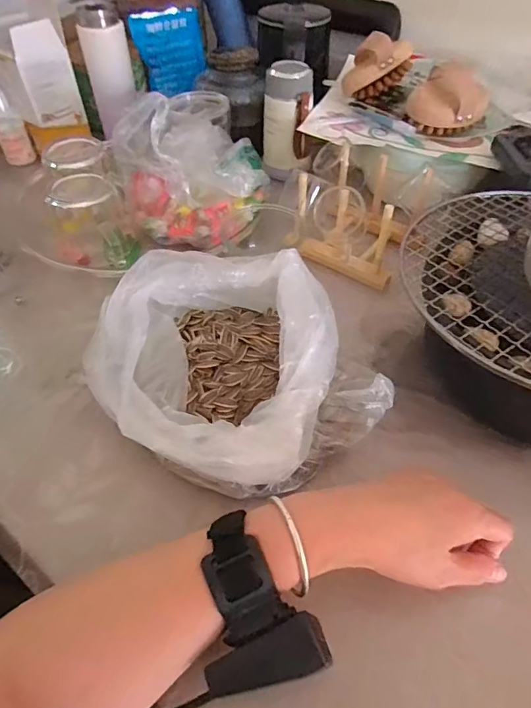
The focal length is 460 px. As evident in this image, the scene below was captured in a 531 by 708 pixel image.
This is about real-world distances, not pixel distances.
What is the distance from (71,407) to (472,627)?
1.232ft

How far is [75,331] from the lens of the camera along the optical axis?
506 mm

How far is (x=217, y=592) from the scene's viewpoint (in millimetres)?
264

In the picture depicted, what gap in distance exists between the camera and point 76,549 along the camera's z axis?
13.89 inches

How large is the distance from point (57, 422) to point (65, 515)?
90 mm

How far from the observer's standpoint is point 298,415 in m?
0.344

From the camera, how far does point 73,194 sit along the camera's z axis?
0.563 metres

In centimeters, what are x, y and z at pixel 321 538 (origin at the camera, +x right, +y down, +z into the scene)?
(3.5, 11.3, 28.2)

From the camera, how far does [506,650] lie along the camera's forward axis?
0.308 meters

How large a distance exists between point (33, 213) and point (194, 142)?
318 mm

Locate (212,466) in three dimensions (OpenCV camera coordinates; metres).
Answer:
(-0.037, 0.078, 0.318)

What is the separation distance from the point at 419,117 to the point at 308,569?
0.560m

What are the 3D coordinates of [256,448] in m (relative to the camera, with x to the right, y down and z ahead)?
(-0.006, 0.069, 0.333)

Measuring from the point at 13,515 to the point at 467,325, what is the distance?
396mm

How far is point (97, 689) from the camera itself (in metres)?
0.265

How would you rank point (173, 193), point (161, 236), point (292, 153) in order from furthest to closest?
point (292, 153) → point (161, 236) → point (173, 193)

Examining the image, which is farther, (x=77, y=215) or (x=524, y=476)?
(x=77, y=215)

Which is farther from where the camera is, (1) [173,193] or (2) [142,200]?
(2) [142,200]

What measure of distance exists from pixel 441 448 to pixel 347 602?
0.165 meters

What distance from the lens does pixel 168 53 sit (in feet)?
2.802

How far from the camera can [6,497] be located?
1.236 ft

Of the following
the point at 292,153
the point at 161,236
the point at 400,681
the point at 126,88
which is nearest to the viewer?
the point at 400,681

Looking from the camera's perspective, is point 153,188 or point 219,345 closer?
point 219,345
